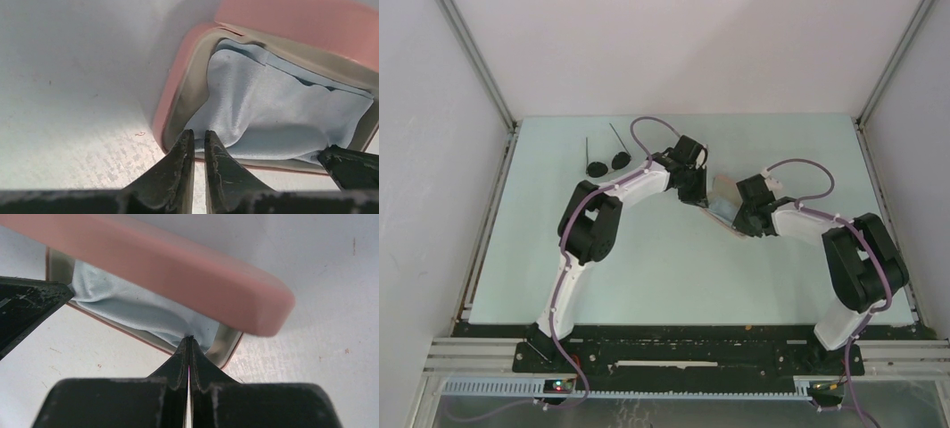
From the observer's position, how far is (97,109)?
0.14 metres

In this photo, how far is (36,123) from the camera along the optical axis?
0.13 m

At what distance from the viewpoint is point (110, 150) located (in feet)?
0.49

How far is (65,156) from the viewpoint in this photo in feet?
0.47

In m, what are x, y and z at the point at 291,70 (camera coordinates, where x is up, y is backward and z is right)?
(0.020, -0.160, 0.055)

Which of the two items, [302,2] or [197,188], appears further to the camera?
[197,188]

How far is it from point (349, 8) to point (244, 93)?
0.271ft

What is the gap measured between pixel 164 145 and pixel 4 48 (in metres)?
0.08

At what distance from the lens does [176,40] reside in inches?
5.53

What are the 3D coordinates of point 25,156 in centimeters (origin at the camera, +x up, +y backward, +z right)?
(-2.1, -13.5, -7.2)

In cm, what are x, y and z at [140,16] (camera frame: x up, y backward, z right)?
(3.9, -13.0, -2.1)

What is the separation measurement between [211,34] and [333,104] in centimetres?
10.1

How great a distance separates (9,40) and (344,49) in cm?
11.5

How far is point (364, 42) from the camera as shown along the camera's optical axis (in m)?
0.07

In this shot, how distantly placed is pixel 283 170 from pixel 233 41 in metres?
0.10

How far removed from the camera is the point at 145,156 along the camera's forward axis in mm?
160

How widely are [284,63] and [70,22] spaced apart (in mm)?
103

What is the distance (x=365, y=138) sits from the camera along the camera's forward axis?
0.21m

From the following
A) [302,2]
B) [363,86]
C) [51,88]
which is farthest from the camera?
[363,86]

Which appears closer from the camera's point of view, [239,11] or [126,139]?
[239,11]

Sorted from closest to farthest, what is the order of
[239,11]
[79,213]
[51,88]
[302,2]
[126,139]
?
[79,213] < [302,2] < [239,11] < [51,88] < [126,139]

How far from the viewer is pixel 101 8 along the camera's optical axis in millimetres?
122

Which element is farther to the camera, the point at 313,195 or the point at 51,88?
the point at 51,88
